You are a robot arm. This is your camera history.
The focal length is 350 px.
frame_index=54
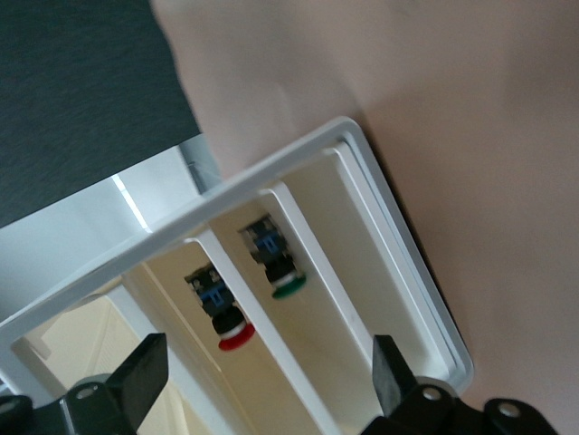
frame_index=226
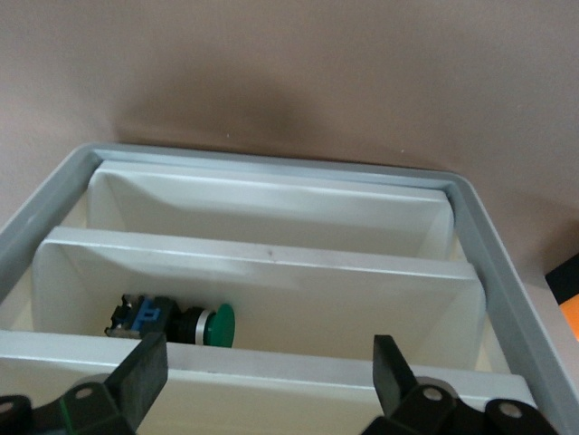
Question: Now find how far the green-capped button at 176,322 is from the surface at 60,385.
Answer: 8 cm.

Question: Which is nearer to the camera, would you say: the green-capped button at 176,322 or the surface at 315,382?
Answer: The surface at 315,382.

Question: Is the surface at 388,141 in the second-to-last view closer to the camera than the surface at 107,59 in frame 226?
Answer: Nope.

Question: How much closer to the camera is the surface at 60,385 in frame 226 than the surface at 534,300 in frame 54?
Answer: 9 cm.

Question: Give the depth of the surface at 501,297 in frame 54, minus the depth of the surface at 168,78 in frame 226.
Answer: 4 cm.

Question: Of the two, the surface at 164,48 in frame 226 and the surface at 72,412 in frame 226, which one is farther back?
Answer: The surface at 164,48 in frame 226.

